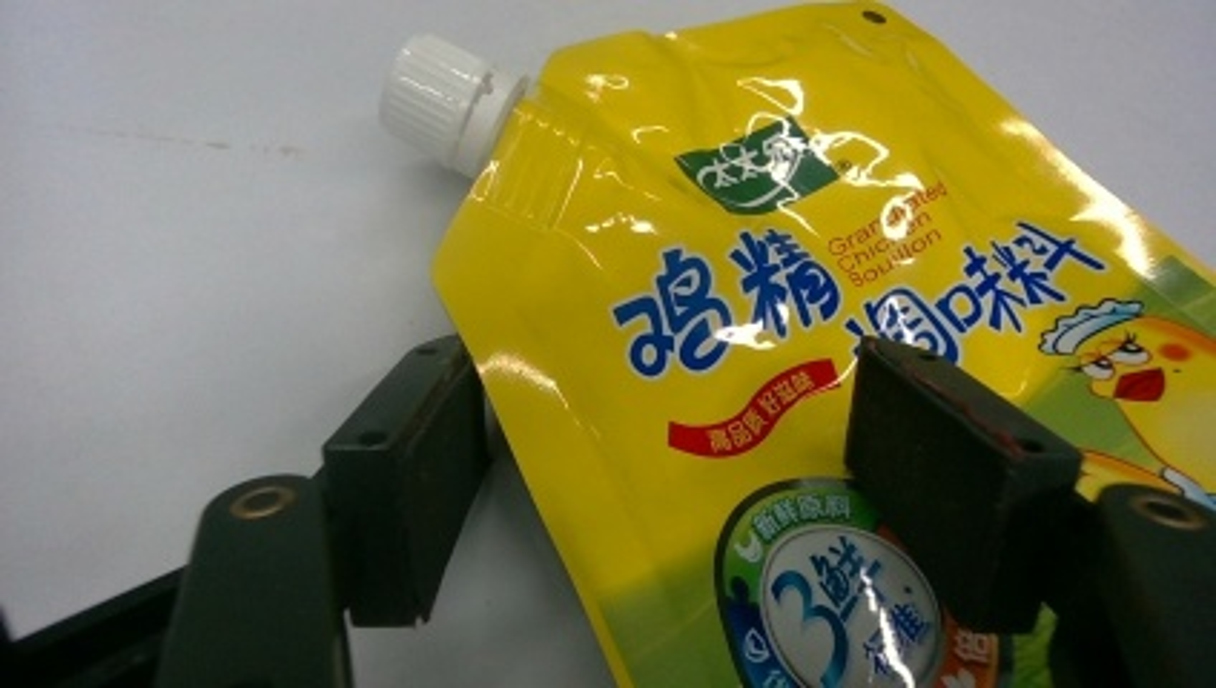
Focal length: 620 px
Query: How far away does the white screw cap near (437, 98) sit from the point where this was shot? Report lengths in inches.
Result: 4.3 in
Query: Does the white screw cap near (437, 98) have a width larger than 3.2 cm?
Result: No
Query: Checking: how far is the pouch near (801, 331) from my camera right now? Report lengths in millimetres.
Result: 118 mm
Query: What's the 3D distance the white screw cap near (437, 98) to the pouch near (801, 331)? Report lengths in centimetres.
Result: 7.9 cm
